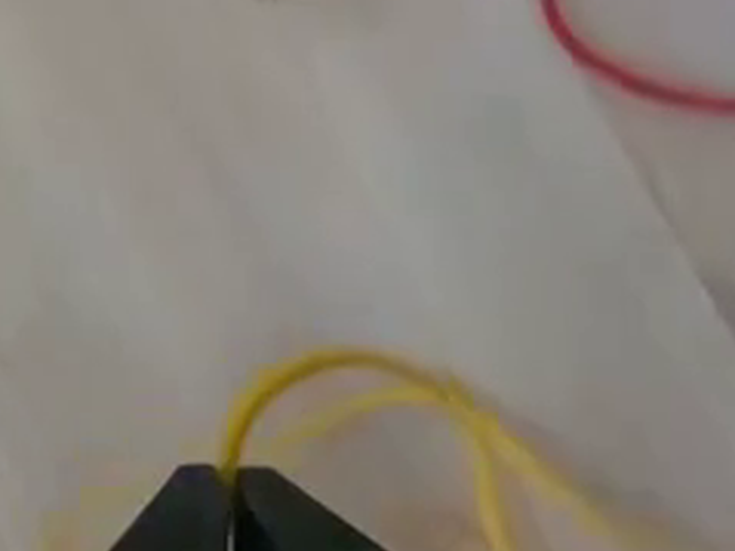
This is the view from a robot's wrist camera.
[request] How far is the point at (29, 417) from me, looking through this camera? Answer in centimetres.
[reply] 17
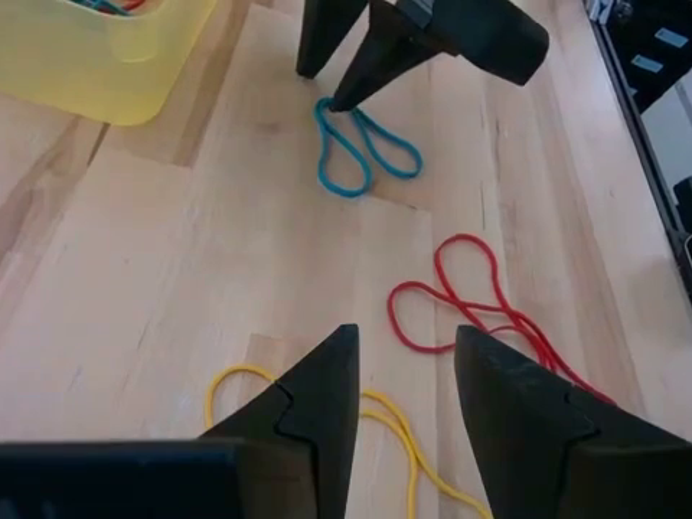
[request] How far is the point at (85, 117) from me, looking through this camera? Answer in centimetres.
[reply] 23
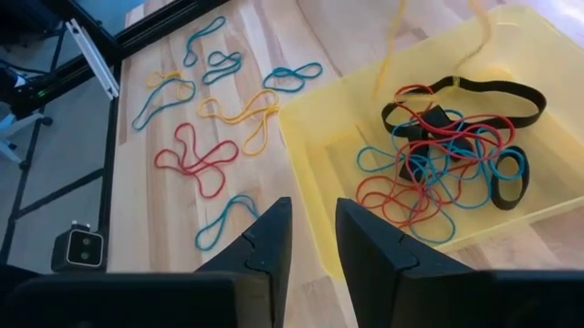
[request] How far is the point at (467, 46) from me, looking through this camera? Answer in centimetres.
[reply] 30
